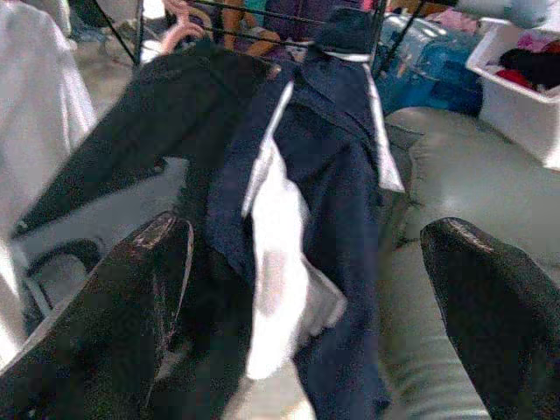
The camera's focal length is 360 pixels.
Prompt: quick q: the spot at [325, 82] under 0.4 m from the cam?
Response: Yep.

Prompt: What's the depth of the spot at [181, 234] in this frame? (in m)
Response: 0.091

Prompt: From the camera's point of view, is the spot at [346, 99] more than 0.17 m away?
Response: Yep.

Prompt: How far off is the spot at [83, 94] from whoever took this picture? (in m)
Response: 0.535

